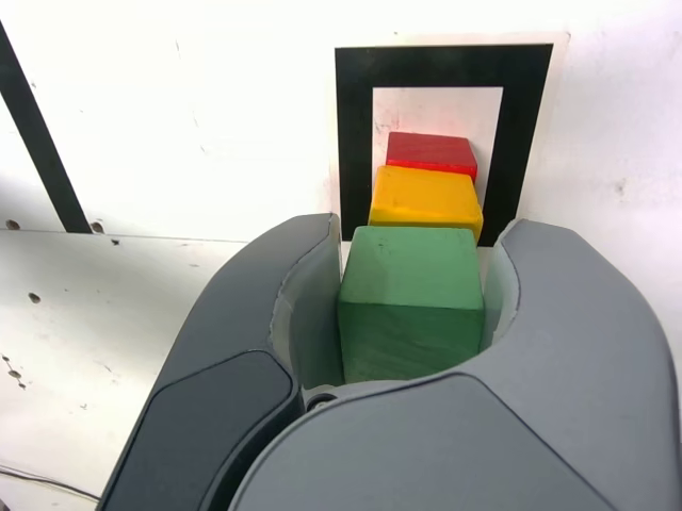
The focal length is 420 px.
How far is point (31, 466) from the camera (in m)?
0.485
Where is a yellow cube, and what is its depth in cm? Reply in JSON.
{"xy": [416, 197], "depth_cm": 16.0}
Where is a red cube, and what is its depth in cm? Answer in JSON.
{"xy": [439, 153], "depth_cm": 18.9}
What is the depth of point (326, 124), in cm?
21.6
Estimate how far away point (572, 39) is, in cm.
18.1
